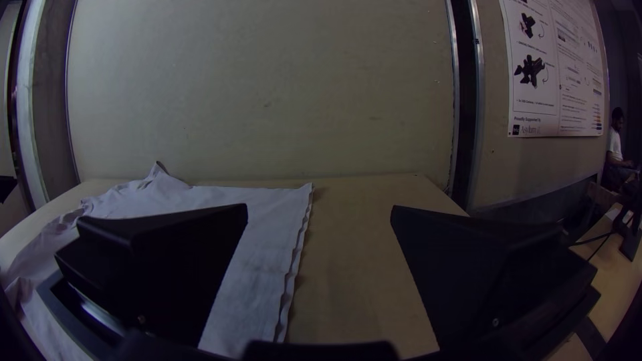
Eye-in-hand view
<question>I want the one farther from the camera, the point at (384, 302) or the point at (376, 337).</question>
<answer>The more distant is the point at (384, 302).</answer>
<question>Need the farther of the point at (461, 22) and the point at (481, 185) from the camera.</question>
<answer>The point at (481, 185) is further.</answer>
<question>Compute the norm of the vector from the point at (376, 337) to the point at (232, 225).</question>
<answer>Close to 17.7 cm.</answer>
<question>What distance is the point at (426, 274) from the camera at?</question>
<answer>Close to 7.1 cm.</answer>
